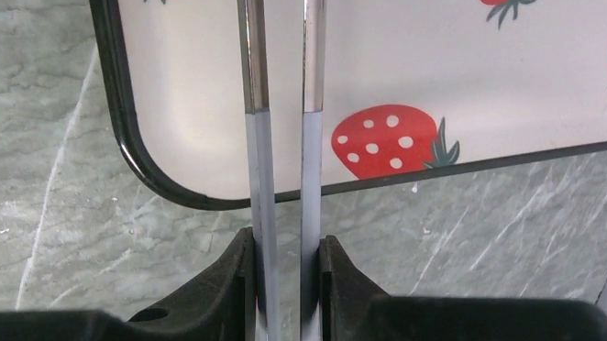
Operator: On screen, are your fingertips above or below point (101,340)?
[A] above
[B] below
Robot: [A] above
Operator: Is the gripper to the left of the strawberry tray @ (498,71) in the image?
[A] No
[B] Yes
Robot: [B] Yes
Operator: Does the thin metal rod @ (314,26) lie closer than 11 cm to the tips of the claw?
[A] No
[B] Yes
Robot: [B] Yes
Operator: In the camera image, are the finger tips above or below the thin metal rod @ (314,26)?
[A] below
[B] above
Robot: [A] below
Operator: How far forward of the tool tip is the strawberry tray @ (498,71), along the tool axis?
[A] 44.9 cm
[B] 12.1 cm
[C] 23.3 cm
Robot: [B] 12.1 cm
